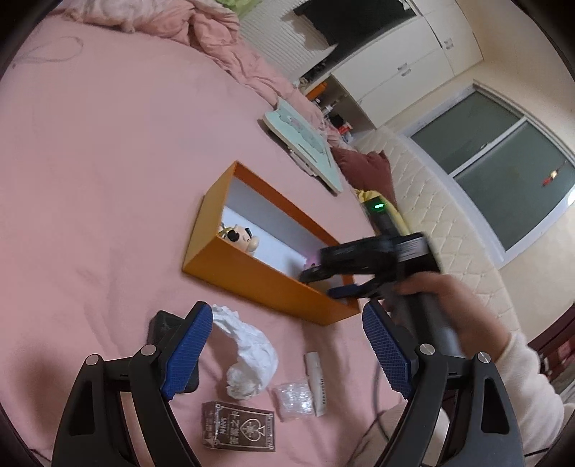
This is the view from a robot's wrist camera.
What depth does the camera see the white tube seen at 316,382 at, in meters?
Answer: 0.226 meters
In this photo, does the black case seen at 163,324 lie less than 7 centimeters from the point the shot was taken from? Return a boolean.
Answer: false
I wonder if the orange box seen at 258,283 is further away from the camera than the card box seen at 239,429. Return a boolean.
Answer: true
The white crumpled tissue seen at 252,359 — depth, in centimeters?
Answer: 15.9 centimeters
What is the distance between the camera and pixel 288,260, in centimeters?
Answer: 34.4 centimeters
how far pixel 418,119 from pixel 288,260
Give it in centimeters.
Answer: 177.7 centimeters
